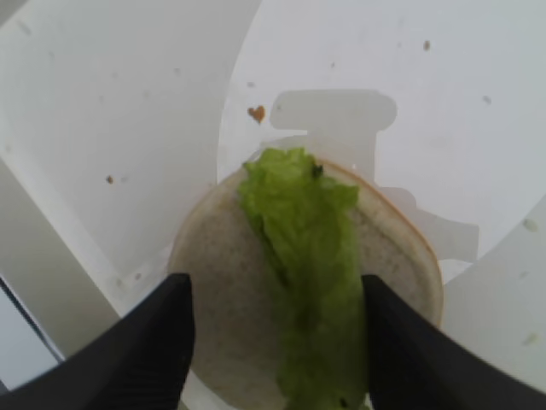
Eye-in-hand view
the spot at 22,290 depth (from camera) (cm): 14
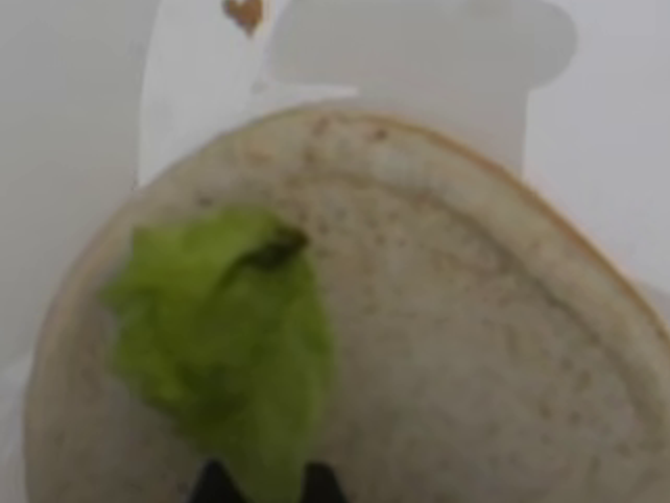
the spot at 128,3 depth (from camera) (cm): 14
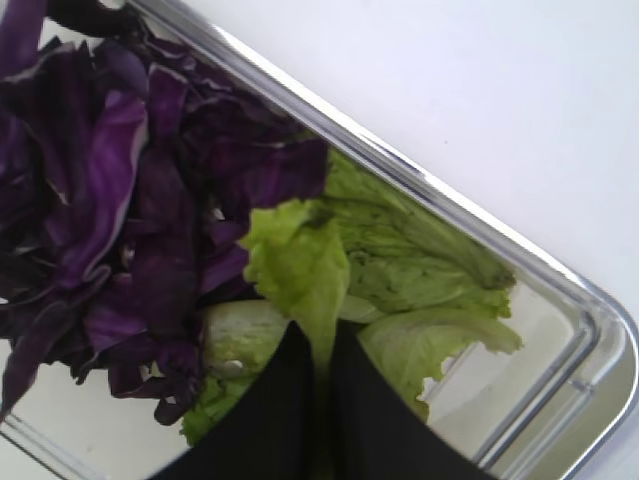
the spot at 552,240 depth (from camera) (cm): 17
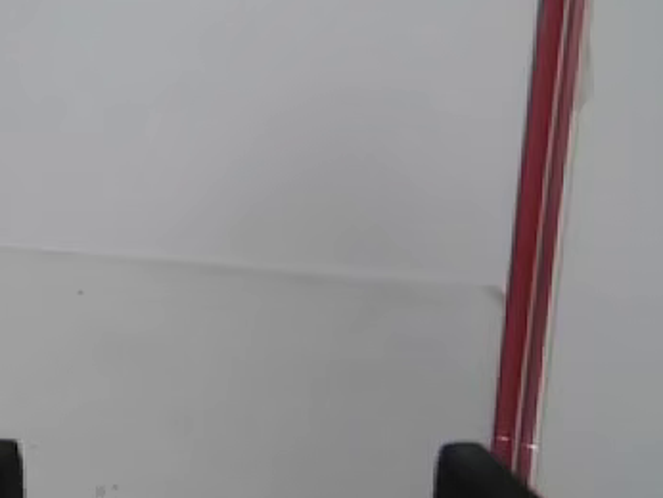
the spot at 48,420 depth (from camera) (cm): 25
